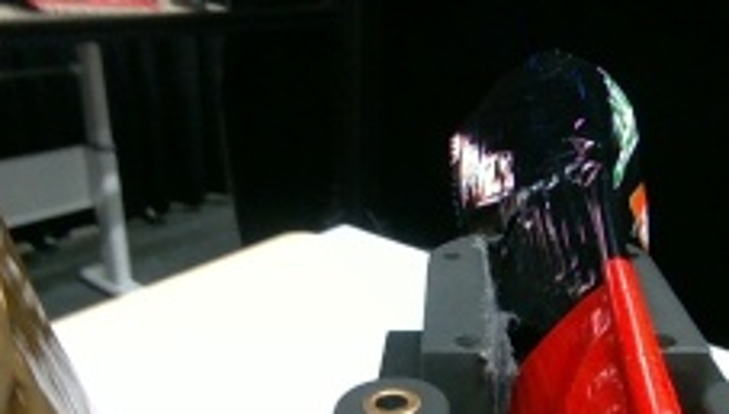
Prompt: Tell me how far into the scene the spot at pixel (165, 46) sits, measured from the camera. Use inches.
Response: 86.9 in

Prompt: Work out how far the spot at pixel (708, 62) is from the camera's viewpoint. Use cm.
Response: 114.9 cm

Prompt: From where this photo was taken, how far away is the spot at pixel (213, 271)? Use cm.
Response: 53.6 cm

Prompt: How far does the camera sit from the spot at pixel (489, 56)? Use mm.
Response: 1448 mm

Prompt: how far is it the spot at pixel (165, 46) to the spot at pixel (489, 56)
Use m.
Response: 1.141 m

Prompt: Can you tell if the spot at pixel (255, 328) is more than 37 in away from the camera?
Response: no

